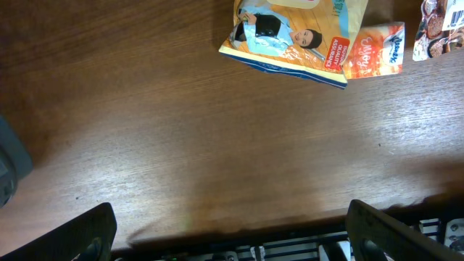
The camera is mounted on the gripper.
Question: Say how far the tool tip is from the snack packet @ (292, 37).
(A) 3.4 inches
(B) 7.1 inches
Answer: (B) 7.1 inches

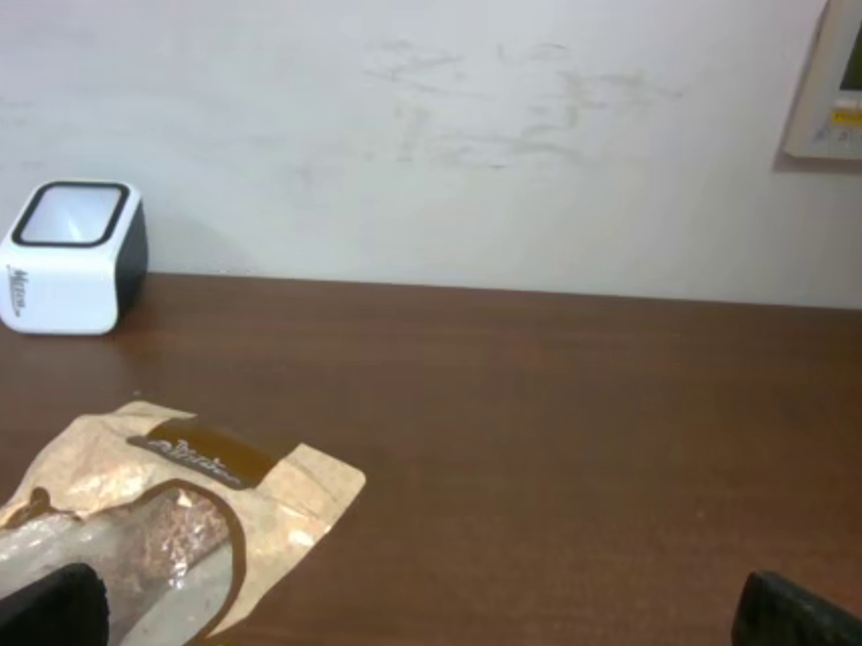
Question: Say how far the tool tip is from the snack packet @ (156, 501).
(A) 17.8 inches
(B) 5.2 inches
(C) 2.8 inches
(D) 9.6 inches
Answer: (D) 9.6 inches

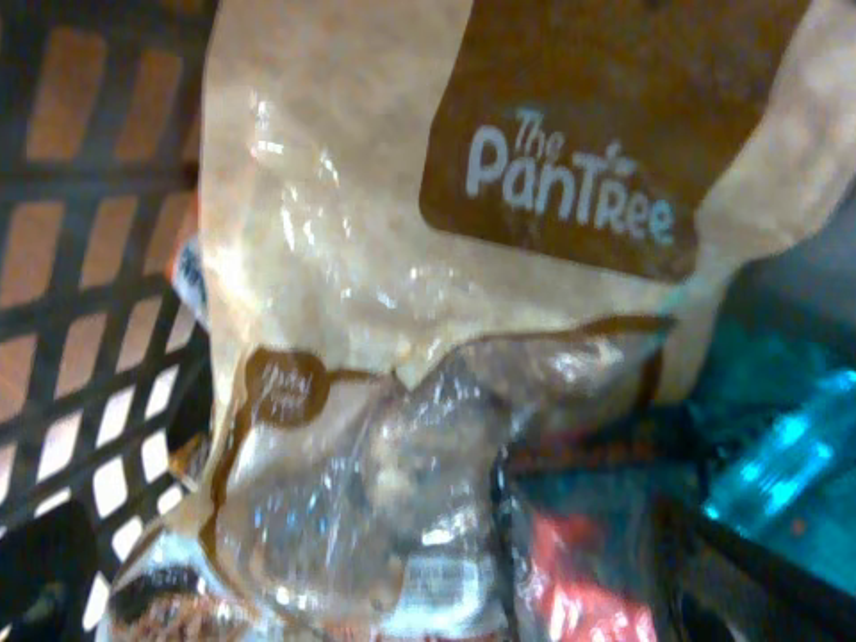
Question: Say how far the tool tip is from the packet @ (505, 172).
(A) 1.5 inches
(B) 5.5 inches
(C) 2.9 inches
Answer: (C) 2.9 inches

